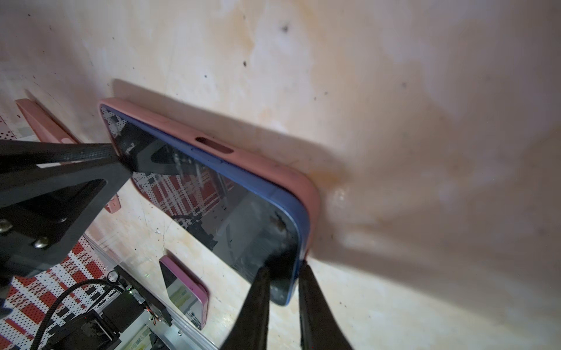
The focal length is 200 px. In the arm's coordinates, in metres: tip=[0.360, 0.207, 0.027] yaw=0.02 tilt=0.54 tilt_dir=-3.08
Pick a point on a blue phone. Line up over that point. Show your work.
Blue phone: pixel (242, 215)
Where the gripper would land: (282, 282)
Offset right in the image ≈ -0.018 m
Offset up in the image ≈ 0.032 m
Image right, in the arm's axes = (cos(yaw), sin(yaw)) = (cos(0.02), sin(0.02)) = (1.000, 0.020)
Image up, in the arm's axes = (-sin(yaw), cos(yaw)) = (-0.020, 1.000)
Move = offset right × image right + offset up × image up = -0.018 × (1.000, 0.020) + 0.032 × (-0.020, 1.000) = (-0.019, 0.032) m
Goal = tip + move = (0.360, 0.207) + (-0.019, 0.032) = (0.341, 0.239) m
Length of the move = √((-0.019)² + 0.032²) = 0.037 m
Already lined up (within 0.02 m)? 0.037 ≥ 0.02, so no
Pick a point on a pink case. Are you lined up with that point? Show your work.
Pink case: pixel (199, 292)
Where the gripper would land: (282, 282)
Offset right in the image ≈ -0.111 m
Offset up in the image ≈ -0.118 m
Image right, in the arm's axes = (cos(yaw), sin(yaw)) = (cos(0.02), sin(0.02)) = (1.000, 0.020)
Image up, in the arm's axes = (-sin(yaw), cos(yaw)) = (-0.020, 1.000)
Move = offset right × image right + offset up × image up = -0.111 × (1.000, 0.020) + (-0.118) × (-0.020, 1.000) = (-0.109, -0.120) m
Goal = tip + move = (0.360, 0.207) + (-0.109, -0.120) = (0.251, 0.087) m
Length of the move = √((-0.109)² + (-0.120)²) = 0.162 m
Lined up (within 0.02 m)? 0.162 ≥ 0.02, so no
